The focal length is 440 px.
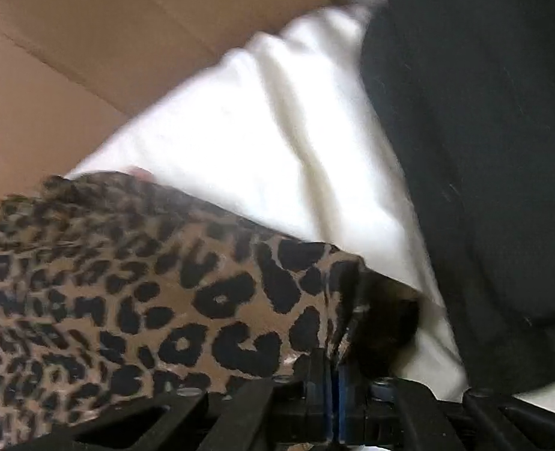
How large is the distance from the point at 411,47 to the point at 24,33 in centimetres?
33.5

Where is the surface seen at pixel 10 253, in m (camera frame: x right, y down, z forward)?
(-0.205, 0.018, 0.295)

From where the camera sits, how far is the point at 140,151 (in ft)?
1.117

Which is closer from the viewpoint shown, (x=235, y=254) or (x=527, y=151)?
(x=527, y=151)

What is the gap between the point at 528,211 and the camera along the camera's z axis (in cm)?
13.2

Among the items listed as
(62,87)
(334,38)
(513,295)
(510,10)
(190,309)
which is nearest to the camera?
(513,295)

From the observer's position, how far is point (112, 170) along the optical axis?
358 mm

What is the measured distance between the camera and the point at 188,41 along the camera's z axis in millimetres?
353

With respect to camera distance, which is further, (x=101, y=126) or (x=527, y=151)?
(x=101, y=126)

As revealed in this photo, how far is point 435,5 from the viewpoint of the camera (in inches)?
7.54

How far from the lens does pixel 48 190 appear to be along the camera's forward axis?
0.357 meters

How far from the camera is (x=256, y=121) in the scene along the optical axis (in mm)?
255

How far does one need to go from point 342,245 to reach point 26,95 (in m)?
0.386

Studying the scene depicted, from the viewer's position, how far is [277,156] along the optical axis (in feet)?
0.756

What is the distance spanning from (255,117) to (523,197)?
0.545 ft

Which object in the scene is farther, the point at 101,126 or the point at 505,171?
the point at 101,126

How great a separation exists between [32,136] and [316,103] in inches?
14.52

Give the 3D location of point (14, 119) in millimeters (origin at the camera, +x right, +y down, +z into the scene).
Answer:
(-296, -120, 424)

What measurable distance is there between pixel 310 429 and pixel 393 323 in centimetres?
8.1

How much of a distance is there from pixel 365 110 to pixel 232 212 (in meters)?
0.088

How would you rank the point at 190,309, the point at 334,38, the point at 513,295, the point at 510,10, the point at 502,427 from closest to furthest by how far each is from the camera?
the point at 502,427
the point at 513,295
the point at 510,10
the point at 190,309
the point at 334,38

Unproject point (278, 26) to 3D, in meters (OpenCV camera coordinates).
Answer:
(-0.003, -0.163, 0.340)

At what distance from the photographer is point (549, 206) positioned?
0.418 feet
